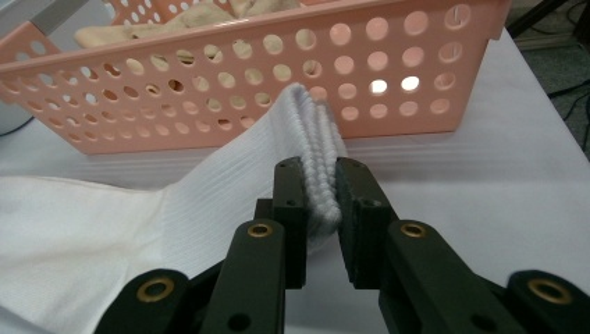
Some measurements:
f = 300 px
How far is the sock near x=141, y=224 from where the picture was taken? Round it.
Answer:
I'd estimate 18 cm.
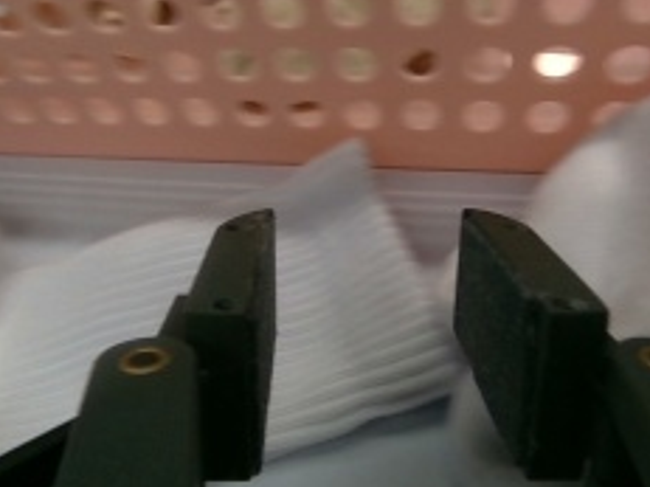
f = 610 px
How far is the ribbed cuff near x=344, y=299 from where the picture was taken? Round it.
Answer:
I'd estimate 14 cm.
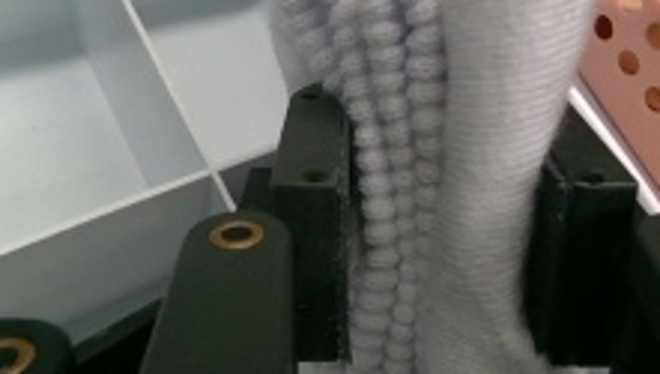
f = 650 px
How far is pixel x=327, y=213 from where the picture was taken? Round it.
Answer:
I'd estimate 8 cm.
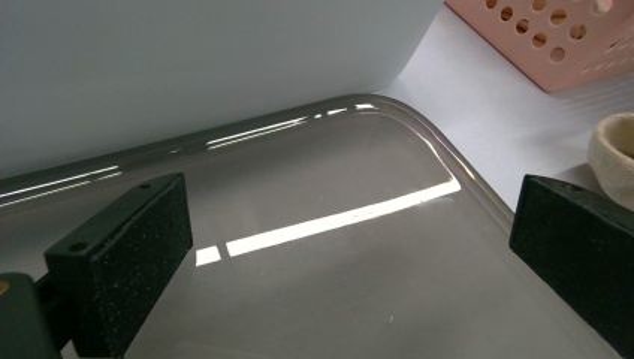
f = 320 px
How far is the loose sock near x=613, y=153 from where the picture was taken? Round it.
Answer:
I'd estimate 14 cm.
